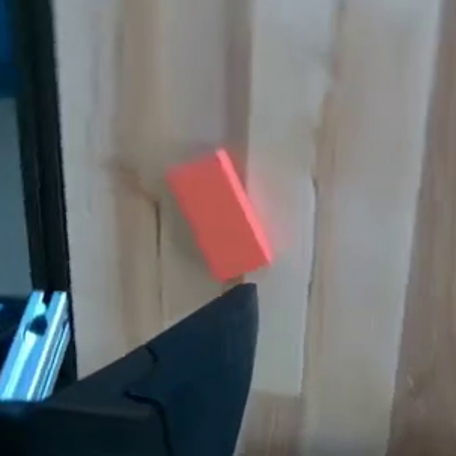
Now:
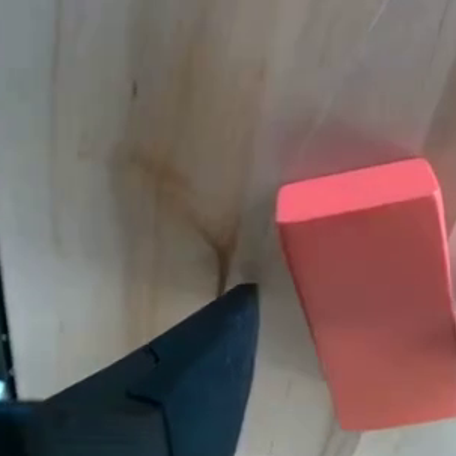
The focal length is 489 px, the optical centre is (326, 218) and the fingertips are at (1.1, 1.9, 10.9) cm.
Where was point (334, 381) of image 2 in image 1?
[207, 251]
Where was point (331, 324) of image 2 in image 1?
[199, 220]
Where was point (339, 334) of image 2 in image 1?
[204, 225]
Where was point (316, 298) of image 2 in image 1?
[192, 214]
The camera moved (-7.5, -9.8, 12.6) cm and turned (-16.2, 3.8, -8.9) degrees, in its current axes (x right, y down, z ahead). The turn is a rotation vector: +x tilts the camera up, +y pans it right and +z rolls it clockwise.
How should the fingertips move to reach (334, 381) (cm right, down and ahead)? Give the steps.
Same point in image 1: (207, 251)
Lens distortion: small
Corrected for the turn = (207, 251) rotated by (16.2, -3.8, 8.9) degrees = (175, 88)
Shift in y = 88 - 381 = -293 px
Pixels from centre = 88 - 218 = -130 px
Depth = (focal length * move down - pixels from centre * move ahead) / shift = (489 * (-9.8) - (-130) * 12.6) / (-293) = (-4792.2 - (-1638)) / (-293) = -3154.2 / (-293) = 10.8 cm
Right of the camera = (x - centre x) * depth / focal length = (334 - 326) * 10.8 / 489 = 0.2 cm
Down from the camera = (y - centre y) * depth / focal length = (381 - 218) * 10.8 / 489 = 3.6 cm
Offset = (right, down, depth) - fingertips = (0.2, 3.6, 10.8) - (1.1, 1.9, 10.9) = (-0.9, 1.7, -0.1) cm
Between the fingers? maybe
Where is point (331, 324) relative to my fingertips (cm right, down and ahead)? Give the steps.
Same point in image 1: (199, 220)
Lens distortion: small
Corrected for the turn = (199, 220) rotated by (16.2, -3.8, 8.9) degrees = (169, 53)
Shift in y = 53 - 324 = -271 px
Pixels from centre = 53 - 218 = -165 px
Depth = (focal length * move down - pixels from centre * move ahead) / shift = (489 * (-9.8) - (-165) * 12.6) / (-271) = (-4792.2 - (-2079)) / (-271) = -2713.2 / (-271) = 10.0 cm
Right of the camera = (x - centre x) * depth / focal length = (331 - 326) * 10.0 / 489 = 0.1 cm
Down from the camera = (y - centre y) * depth / focal length = (324 - 218) * 10.0 / 489 = 2.2 cm
Offset = (right, down, depth) - fingertips = (0.1, 2.2, 10.0) - (1.1, 1.9, 10.9) = (-1.0, 0.3, -0.9) cm
Between the fingers? yes
